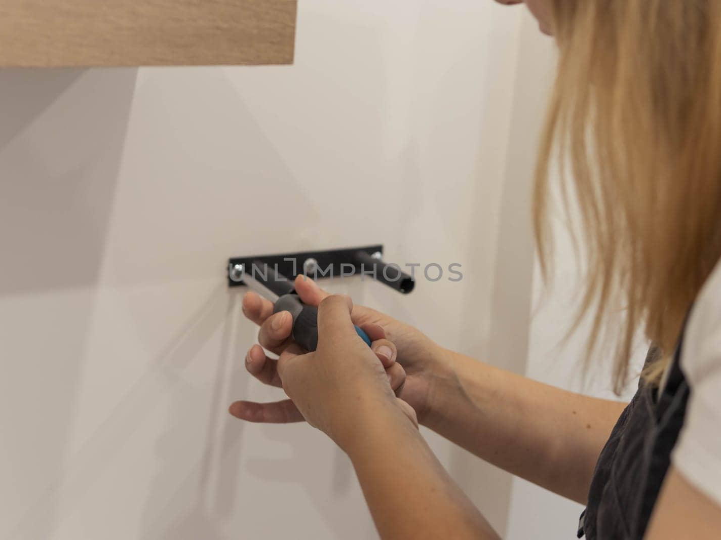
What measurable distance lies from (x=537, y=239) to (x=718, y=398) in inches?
5.5

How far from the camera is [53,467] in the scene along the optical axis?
2.37ft

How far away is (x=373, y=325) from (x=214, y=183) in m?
0.22

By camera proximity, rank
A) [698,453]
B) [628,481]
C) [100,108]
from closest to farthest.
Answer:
[698,453] < [628,481] < [100,108]

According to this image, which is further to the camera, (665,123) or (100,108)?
(100,108)

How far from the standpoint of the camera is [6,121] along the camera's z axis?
0.62 meters

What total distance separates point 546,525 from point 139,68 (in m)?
0.70

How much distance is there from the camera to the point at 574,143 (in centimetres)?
38

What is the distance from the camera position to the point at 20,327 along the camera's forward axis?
2.22 ft

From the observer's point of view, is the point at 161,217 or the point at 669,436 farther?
the point at 161,217

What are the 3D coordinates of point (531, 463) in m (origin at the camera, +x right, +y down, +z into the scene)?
(0.15, 0.17, 0.66)

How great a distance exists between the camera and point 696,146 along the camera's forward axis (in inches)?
13.2

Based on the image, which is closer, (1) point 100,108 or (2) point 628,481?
(2) point 628,481

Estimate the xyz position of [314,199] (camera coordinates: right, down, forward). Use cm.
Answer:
(-5, -7, 79)

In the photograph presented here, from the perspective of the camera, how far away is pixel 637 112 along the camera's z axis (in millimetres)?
349

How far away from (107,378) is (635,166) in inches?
21.5

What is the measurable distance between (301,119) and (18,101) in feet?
0.84

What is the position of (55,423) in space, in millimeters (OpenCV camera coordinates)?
(-287, 145, 714)

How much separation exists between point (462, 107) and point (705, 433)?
0.59 m

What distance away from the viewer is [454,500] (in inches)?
17.3

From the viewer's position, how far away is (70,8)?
0.37 m

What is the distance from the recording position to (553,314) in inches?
34.1

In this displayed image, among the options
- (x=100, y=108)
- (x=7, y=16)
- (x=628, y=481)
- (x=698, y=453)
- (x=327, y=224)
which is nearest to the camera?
(x=698, y=453)
